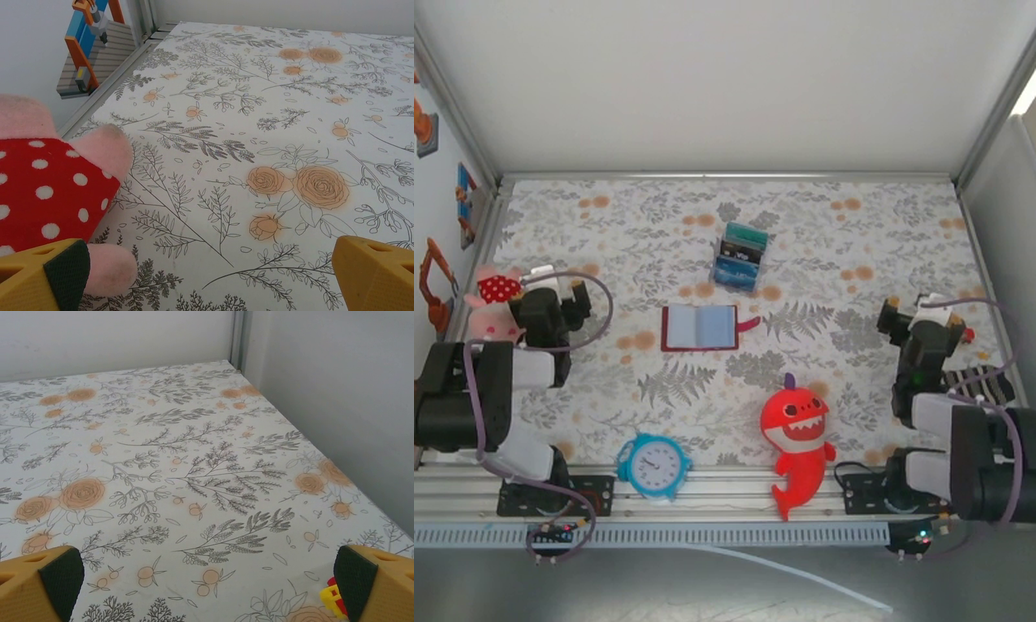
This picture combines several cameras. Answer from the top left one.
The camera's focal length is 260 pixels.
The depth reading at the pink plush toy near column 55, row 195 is 135 millimetres.
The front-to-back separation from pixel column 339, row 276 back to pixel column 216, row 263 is 70 millimetres.
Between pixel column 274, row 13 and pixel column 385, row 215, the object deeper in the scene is pixel column 274, row 13.
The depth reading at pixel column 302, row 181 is 195 millimetres.
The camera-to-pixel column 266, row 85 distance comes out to 281 millimetres.
